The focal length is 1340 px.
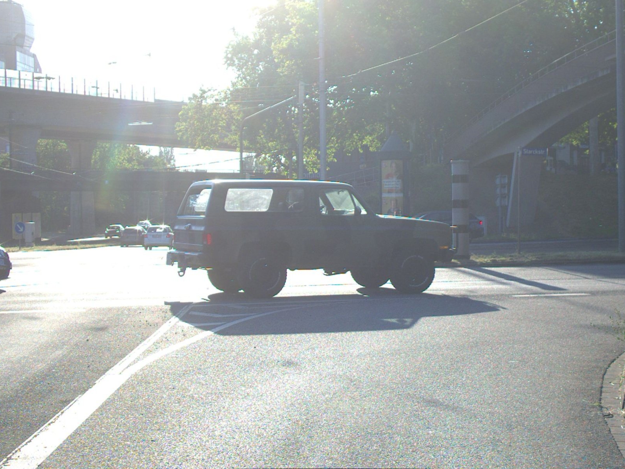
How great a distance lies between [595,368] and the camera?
12.9 m

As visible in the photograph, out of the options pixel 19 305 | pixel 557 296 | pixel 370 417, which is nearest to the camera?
pixel 370 417

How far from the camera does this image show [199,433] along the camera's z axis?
9092 millimetres

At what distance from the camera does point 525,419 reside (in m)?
9.77

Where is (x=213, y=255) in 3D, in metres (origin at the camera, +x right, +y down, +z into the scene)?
(-1.59, 0.33, 21.46)

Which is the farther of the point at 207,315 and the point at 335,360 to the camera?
the point at 207,315

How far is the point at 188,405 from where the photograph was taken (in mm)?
10258

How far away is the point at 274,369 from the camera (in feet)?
41.3

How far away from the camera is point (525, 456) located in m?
8.34

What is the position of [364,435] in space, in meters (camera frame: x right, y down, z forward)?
(0.35, 1.35, 9.07)

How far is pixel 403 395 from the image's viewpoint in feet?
35.8

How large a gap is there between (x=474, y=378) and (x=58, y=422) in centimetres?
416

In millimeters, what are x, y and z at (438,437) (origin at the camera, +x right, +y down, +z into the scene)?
(860, 1368, 9096)

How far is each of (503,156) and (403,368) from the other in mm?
64586

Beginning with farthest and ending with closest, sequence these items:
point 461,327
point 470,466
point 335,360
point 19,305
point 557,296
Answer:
point 557,296 → point 19,305 → point 461,327 → point 335,360 → point 470,466

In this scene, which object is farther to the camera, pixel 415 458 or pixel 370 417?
pixel 370 417

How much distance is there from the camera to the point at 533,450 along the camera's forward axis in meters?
8.51

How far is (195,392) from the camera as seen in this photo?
36.1 ft

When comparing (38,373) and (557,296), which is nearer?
(38,373)

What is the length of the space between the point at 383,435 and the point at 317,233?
13.1 meters

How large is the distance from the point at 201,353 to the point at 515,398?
414 cm

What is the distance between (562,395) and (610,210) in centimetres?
6397

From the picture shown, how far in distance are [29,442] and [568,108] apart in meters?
56.0
